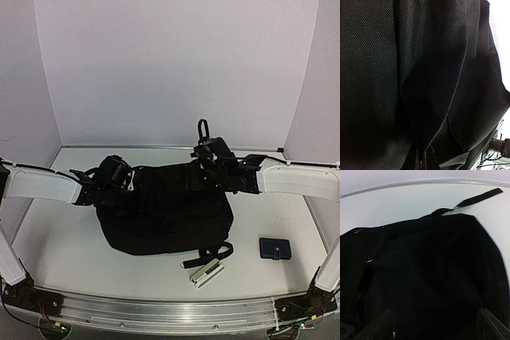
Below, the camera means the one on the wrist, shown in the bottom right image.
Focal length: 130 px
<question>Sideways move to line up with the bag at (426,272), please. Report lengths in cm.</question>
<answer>Left: 2.3 centimeters</answer>
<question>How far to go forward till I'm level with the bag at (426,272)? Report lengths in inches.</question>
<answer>4.6 inches</answer>
